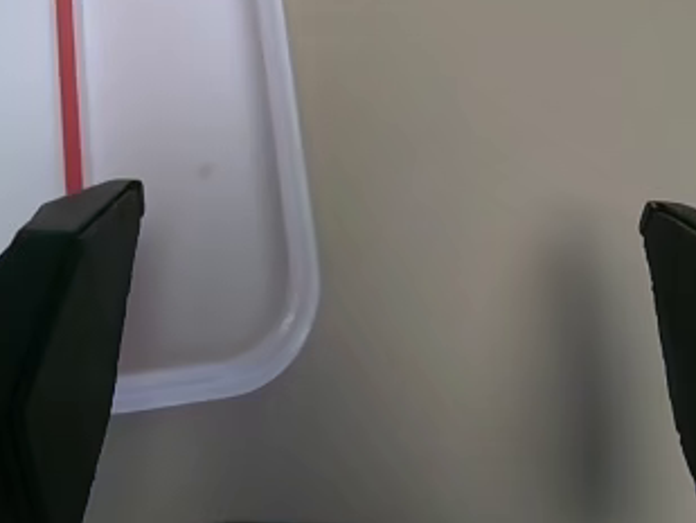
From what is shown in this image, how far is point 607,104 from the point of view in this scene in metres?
0.16

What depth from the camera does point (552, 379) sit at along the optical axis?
0.15 metres

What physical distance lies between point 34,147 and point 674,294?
0.350 feet

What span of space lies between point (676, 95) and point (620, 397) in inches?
2.17

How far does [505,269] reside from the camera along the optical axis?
149mm

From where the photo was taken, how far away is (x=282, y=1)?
0.536 ft

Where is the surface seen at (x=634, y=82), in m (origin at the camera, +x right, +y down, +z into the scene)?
(0.051, -0.032, 0.158)

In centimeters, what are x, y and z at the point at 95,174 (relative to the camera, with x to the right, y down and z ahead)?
(-4.4, -1.5, 15.3)

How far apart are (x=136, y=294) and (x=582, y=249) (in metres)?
0.07

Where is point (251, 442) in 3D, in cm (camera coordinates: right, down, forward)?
(-1.5, 2.8, 14.3)

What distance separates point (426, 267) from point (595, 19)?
5.7 cm

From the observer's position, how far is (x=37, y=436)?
82 millimetres

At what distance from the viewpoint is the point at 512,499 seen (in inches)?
5.58

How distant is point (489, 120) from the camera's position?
0.508ft

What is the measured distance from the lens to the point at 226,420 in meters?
0.14

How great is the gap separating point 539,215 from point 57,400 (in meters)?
0.09

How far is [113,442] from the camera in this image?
5.70 inches

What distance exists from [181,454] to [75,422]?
50mm
